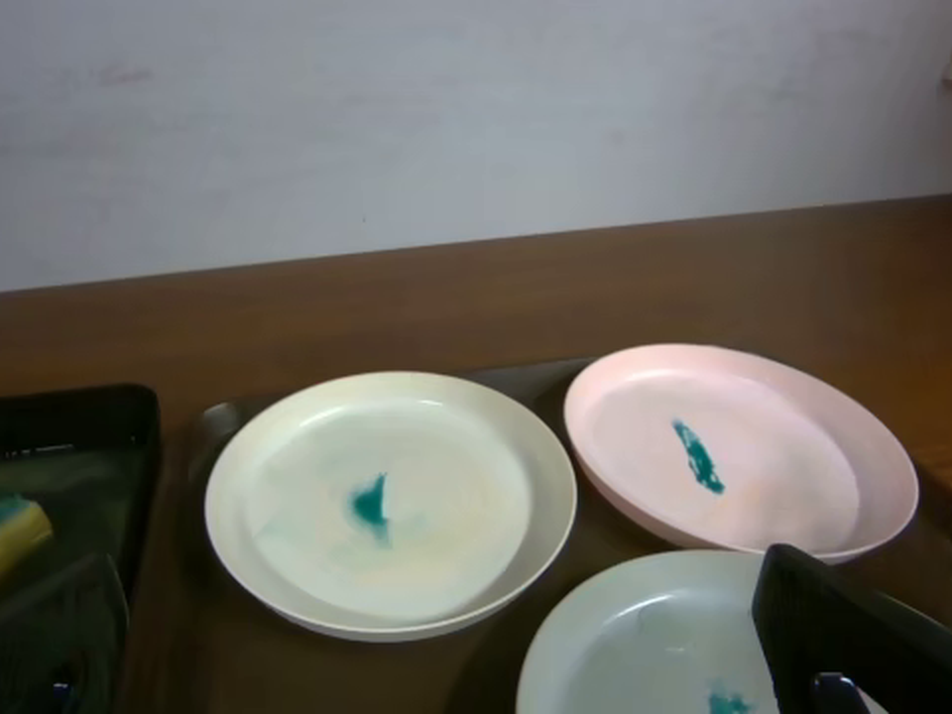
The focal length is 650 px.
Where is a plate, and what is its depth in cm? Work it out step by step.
Pixel: (391, 494)
Opposite edges: (207, 506), (574, 506)
Size in the image = 574 − 207 = 367 px
Physical size ≈ 18.5 cm
Distance = focal length × physical size ÷ size in the image = 650 × 18.5 ÷ 367 = 32.8 cm
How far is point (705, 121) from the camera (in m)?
0.672
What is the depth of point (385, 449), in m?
0.379
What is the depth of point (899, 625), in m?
0.068
